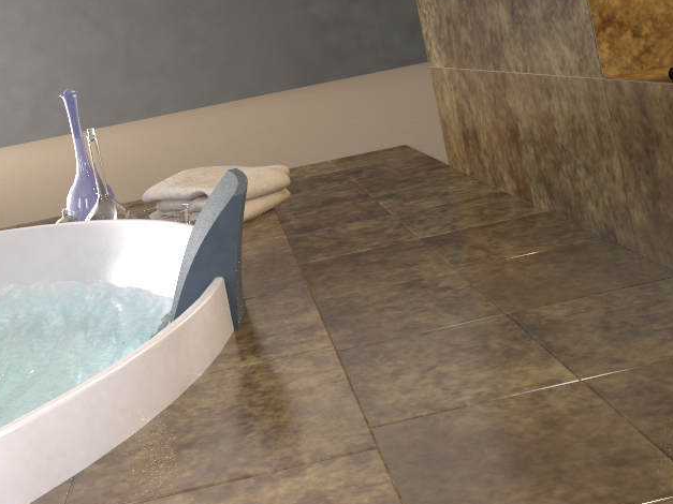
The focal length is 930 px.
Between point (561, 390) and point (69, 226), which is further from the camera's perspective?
point (69, 226)

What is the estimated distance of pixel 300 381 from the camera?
127cm

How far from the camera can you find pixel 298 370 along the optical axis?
1305mm

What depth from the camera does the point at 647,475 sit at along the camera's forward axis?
1.16 meters

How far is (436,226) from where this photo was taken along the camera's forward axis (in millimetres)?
2490

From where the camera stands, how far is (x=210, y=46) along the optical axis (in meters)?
9.33

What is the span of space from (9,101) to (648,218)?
27.6 feet

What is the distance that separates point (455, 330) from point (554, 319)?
17cm

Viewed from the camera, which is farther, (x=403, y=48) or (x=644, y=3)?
(x=403, y=48)

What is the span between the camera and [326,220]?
9.25 ft

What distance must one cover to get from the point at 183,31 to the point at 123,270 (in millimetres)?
7543

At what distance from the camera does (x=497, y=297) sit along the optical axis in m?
1.85

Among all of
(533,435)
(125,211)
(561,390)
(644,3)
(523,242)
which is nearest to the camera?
(533,435)

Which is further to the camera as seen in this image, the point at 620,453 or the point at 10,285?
the point at 10,285

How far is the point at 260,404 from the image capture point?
3.99ft

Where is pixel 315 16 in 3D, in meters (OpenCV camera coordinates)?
(-0.21, -2.41, 9.41)

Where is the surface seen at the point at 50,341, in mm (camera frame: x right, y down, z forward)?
(-537, 166, 1795)

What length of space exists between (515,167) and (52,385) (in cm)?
148

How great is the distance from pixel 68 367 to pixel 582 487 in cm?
86

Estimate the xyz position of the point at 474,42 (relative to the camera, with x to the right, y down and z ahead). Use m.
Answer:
(0.40, -0.60, 2.65)

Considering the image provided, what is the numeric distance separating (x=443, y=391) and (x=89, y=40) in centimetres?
844

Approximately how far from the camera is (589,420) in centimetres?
131

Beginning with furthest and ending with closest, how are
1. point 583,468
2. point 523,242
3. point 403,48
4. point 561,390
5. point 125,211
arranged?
point 403,48 > point 125,211 > point 523,242 > point 561,390 > point 583,468
